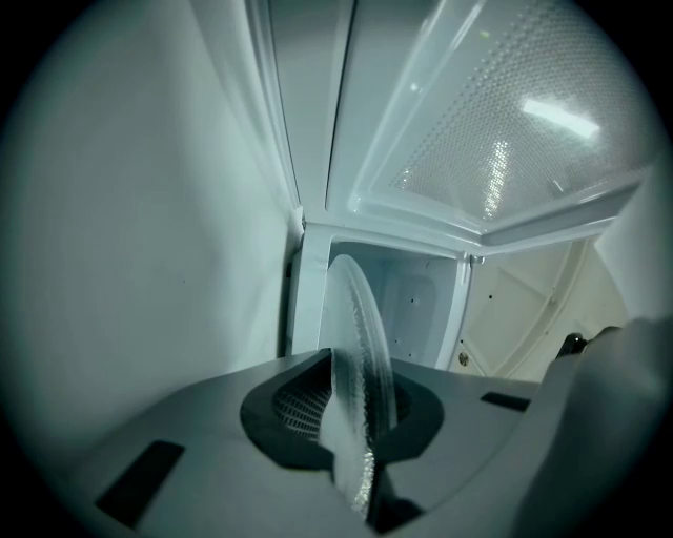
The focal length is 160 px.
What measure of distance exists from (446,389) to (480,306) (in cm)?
18.9

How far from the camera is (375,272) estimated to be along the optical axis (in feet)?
1.376

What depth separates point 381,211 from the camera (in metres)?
0.118

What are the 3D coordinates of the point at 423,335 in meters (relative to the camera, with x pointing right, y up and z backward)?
(0.151, -0.114, -0.245)

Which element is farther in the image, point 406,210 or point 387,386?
point 406,210

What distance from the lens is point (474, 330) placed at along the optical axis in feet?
0.556

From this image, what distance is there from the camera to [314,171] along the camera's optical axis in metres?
0.076

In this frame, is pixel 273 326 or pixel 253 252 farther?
pixel 273 326

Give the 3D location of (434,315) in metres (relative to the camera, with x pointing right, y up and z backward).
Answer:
(0.149, -0.069, -0.213)

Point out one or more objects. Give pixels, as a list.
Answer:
- glass turntable plate [363, 335]

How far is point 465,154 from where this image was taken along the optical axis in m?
0.056

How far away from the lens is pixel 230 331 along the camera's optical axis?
0.251 ft

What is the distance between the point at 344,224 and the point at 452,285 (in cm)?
16.8

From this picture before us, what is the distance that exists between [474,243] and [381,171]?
130 millimetres

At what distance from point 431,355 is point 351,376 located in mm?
185

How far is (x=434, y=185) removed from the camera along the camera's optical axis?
0.085 m

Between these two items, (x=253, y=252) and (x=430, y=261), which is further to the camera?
(x=430, y=261)

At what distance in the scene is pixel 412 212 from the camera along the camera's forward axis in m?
0.119
